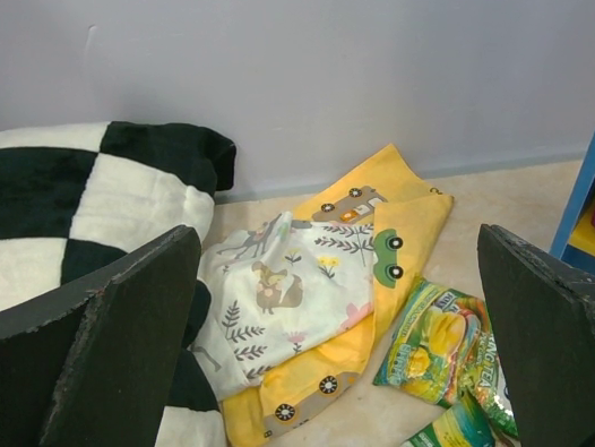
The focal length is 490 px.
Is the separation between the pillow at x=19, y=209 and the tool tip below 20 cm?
nope

